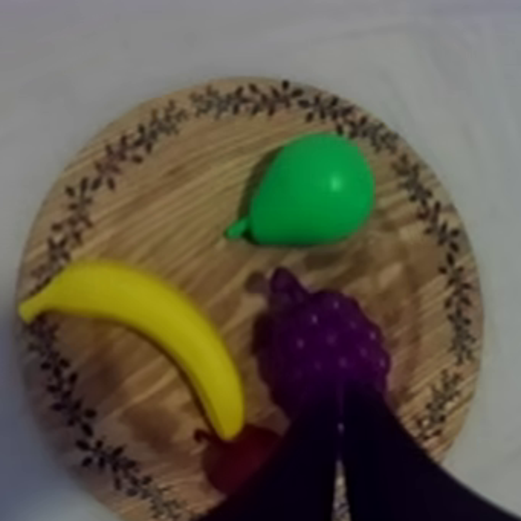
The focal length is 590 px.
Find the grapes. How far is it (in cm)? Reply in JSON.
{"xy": [321, 344], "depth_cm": 35.9}
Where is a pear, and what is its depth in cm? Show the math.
Pixel: (310, 191)
Edges: (251, 189), (375, 189)
Size in pixels = 375 − 251 = 124 px
True size ≈ 8.1 cm
Depth = focal length × true size ÷ size in pixels = 590 × 8.1 ÷ 124 = 38.5 cm
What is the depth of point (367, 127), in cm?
44.1
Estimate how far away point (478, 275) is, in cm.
46.6
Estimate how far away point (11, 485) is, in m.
0.327
